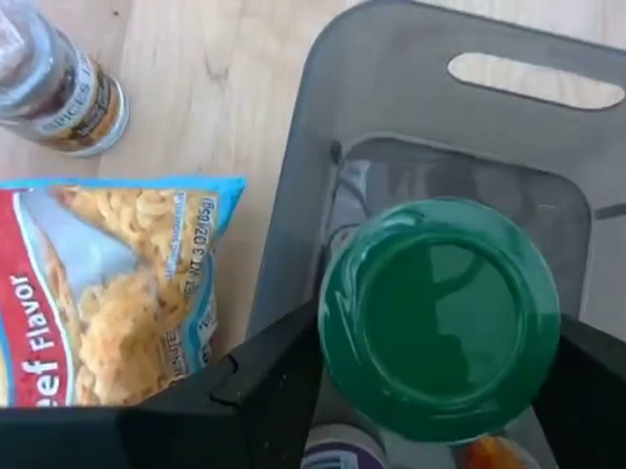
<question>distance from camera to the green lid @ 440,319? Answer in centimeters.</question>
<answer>About 8 centimeters</answer>
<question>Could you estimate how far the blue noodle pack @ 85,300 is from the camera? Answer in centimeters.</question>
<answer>About 13 centimeters</answer>
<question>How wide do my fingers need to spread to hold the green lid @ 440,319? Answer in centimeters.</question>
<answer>About 4 centimeters</answer>
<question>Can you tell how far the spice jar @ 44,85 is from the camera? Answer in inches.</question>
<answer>About 5 inches</answer>
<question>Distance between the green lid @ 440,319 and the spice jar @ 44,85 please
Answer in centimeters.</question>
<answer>About 15 centimeters</answer>
